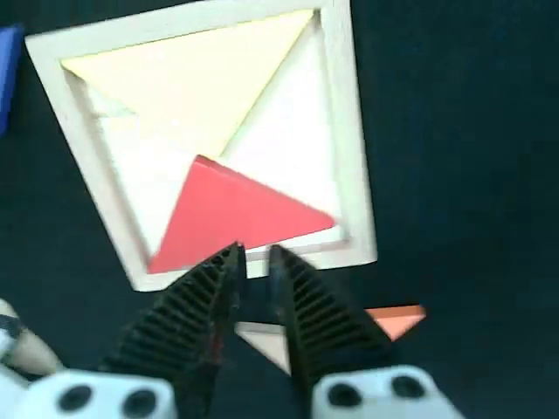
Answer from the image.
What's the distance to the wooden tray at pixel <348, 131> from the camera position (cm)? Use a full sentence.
The scene depth at the wooden tray at pixel <348, 131> is 16.3 centimeters.
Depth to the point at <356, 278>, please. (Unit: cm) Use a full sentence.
The point at <356, 278> appears at a camera distance of 20.0 centimeters.
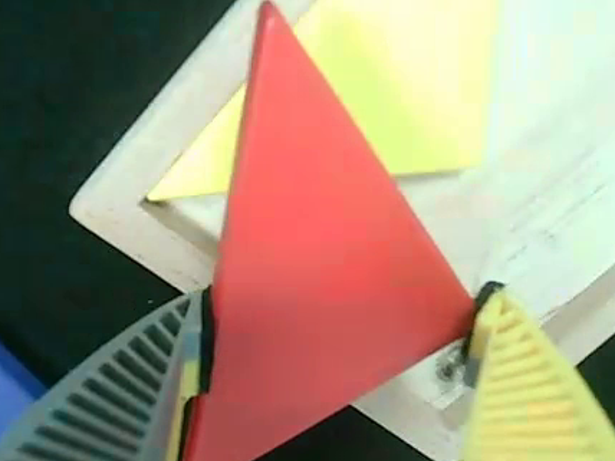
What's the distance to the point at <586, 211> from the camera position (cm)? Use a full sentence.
The scene depth at the point at <586, 211> is 16.6 centimeters.
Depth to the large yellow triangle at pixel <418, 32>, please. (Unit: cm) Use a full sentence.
The large yellow triangle at pixel <418, 32> appears at a camera distance of 13.6 centimeters.
